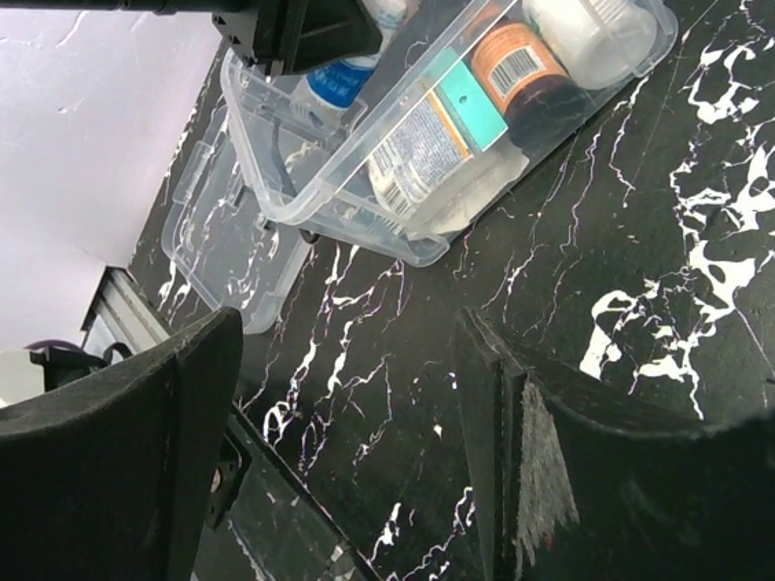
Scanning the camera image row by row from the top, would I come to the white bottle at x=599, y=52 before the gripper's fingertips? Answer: yes
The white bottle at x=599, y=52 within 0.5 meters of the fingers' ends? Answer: yes
